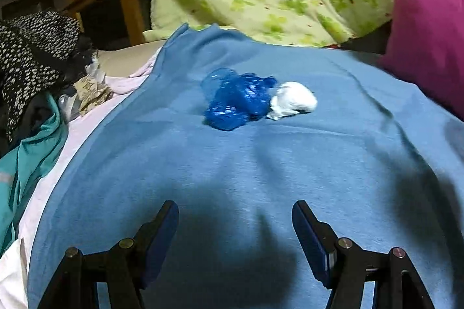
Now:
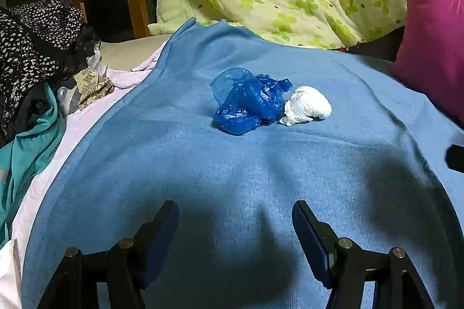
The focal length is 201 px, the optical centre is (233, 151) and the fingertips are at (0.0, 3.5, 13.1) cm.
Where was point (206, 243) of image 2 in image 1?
[205, 242]
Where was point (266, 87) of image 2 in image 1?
[252, 84]
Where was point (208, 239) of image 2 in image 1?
[206, 237]
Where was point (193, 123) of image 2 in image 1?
[187, 122]
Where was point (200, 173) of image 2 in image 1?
[194, 168]
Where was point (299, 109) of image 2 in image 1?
[285, 103]
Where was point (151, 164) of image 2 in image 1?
[148, 162]
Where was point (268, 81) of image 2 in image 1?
[253, 79]
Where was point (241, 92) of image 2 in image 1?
[228, 90]
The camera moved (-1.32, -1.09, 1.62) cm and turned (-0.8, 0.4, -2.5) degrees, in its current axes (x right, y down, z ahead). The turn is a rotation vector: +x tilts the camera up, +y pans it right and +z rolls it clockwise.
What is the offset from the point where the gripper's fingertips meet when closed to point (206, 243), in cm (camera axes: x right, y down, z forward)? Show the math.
In image 1: (205, 242)
Lens distortion: too large to triangulate
Estimated depth ≈ 15.3 cm
Right of the camera ≈ -2.2 cm
Down from the camera ≈ 7.6 cm
Offset = (right, down, depth) - fingertips = (-2.2, 7.6, 15.3) - (0.0, 3.5, 13.1) = (-2.2, 4.1, 2.2) cm
Between the fingers? no
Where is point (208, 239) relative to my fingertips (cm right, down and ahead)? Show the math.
In image 1: (206, 237)
Lens distortion: too large to triangulate
Estimated depth ≈ 15.6 cm
Right of the camera ≈ -2.2 cm
Down from the camera ≈ 7.3 cm
Offset = (right, down, depth) - fingertips = (-2.2, 7.3, 15.6) - (0.0, 3.5, 13.1) = (-2.2, 3.8, 2.5) cm
Between the fingers? no
